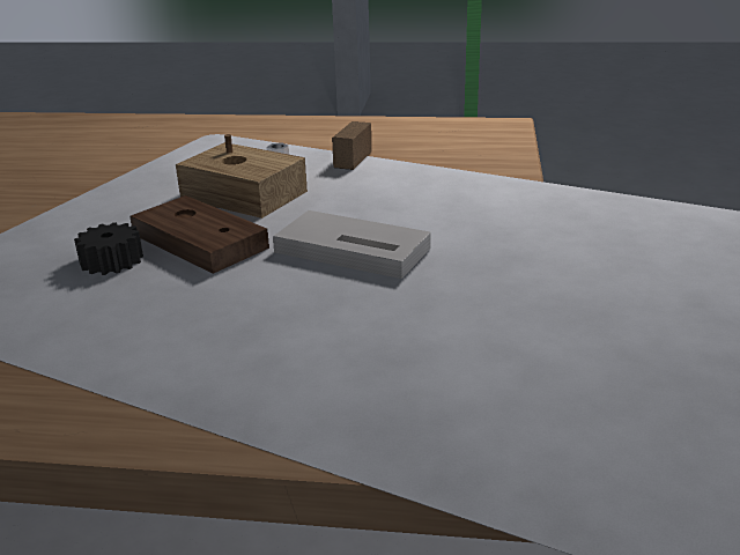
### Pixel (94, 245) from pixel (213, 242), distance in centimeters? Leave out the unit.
8.6

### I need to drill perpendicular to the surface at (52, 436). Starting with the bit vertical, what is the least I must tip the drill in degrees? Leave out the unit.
0

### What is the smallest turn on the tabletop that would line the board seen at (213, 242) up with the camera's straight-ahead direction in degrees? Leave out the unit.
47

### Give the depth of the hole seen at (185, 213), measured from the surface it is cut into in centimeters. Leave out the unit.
0.3

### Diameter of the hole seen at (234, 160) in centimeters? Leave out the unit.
2.2

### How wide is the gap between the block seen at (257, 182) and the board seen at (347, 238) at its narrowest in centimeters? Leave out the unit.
4.4

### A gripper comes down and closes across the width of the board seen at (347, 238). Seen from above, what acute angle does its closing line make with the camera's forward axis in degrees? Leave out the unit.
26

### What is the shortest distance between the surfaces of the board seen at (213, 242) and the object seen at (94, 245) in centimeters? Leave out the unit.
1.3

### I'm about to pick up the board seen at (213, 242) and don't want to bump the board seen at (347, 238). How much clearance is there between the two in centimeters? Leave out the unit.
0.7

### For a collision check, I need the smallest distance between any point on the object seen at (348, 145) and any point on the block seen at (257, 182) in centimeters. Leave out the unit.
6.1

